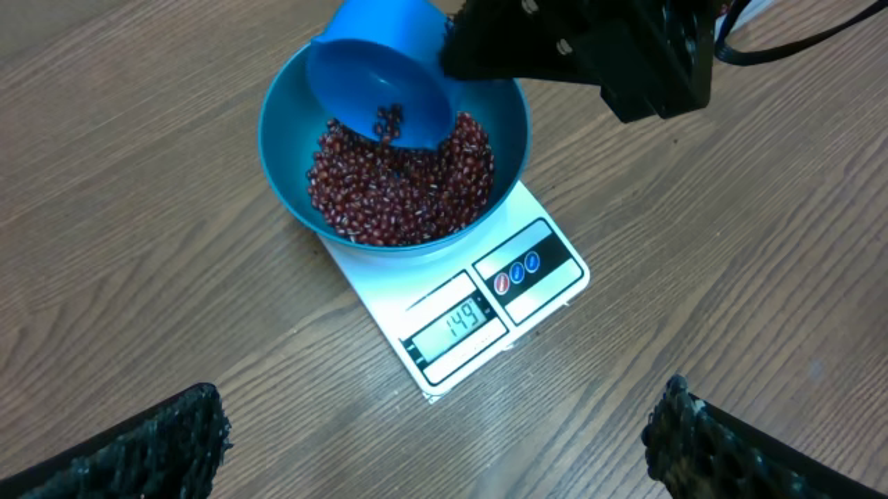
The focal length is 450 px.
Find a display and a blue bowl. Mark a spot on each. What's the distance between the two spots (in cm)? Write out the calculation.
Display: pixel (464, 318), depth ~ 32.2 cm
Blue bowl: pixel (294, 117), depth ~ 30.4 cm
Offset in the image plane ~ 18.0 cm
Depth offset = 32.2 - 30.4 = 1.8 cm
Distance = sqrt(offset in the image plane**2 + depth offset**2) = sqrt(18.0**2 + 1.8**2) = 18.1 cm
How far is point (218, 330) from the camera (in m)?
0.332
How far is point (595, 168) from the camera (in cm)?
38.5
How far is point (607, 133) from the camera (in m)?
0.397
